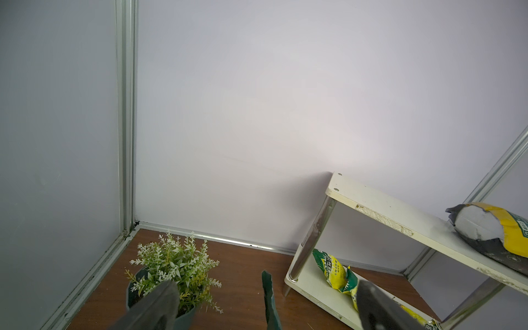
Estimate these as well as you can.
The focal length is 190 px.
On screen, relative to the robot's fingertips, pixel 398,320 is lower.
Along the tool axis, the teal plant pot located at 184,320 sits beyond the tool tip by 12 cm.
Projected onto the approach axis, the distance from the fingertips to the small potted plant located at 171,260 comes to 17 cm.
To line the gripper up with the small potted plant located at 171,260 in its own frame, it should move 17 cm left and 19 cm down.
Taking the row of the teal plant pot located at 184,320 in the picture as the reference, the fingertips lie above it.
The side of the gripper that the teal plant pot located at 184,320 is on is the left.
